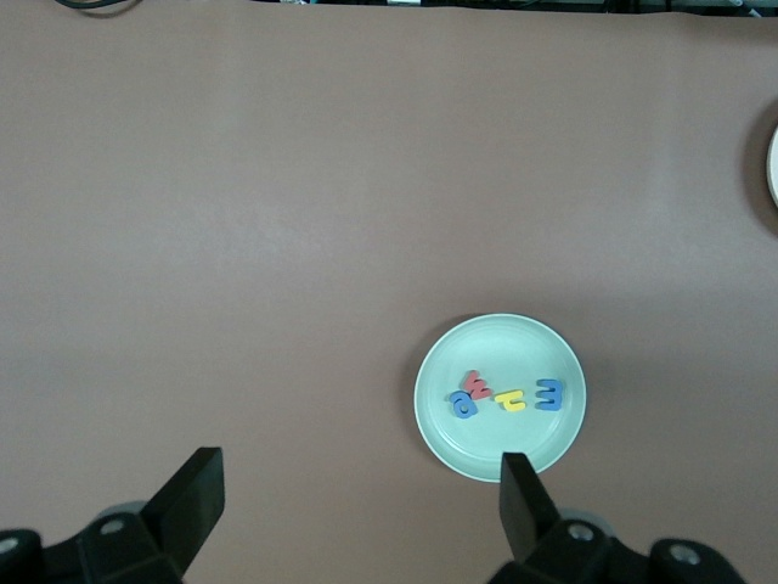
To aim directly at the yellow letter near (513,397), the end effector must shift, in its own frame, down.
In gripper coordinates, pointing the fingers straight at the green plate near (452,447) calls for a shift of 8.2 centimetres to the right and 15.2 centimetres down.
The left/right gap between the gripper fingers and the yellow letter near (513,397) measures 15.4 centimetres to the right.
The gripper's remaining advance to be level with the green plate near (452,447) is 38.8 centimetres.
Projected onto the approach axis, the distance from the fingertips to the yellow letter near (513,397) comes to 39.1 centimetres.
